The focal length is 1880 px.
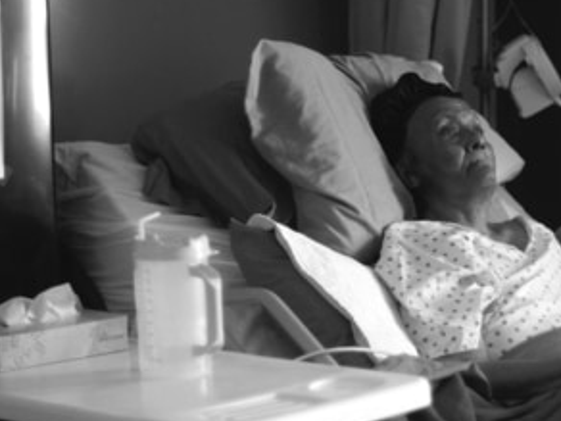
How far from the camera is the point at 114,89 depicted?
3710 millimetres

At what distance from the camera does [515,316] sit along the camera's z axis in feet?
10.7

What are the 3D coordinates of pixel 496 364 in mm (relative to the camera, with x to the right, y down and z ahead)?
(336, 239, 2918)

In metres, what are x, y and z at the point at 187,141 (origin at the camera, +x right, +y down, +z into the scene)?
(-0.16, -0.12, 3.28)

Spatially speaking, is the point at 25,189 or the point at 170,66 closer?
the point at 25,189

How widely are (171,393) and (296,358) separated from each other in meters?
0.57

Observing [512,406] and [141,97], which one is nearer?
[512,406]

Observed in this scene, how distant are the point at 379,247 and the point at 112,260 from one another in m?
0.49

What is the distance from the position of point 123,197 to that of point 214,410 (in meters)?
1.01

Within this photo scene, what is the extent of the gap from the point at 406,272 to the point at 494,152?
51cm

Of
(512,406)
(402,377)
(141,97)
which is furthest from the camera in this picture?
(141,97)

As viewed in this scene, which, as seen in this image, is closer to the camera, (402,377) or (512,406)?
(402,377)

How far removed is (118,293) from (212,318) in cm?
66

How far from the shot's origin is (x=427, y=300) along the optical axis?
3.19 metres

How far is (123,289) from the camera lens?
3048mm

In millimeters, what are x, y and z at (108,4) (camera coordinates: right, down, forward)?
(-334, -400, 3686)

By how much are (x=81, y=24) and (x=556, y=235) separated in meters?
1.00

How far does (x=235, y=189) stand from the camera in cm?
322

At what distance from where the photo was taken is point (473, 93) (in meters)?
4.37

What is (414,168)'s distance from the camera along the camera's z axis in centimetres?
345

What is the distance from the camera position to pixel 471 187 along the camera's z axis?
11.2 feet

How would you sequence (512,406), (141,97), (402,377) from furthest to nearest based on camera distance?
1. (141,97)
2. (512,406)
3. (402,377)

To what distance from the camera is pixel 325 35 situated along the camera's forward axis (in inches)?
164
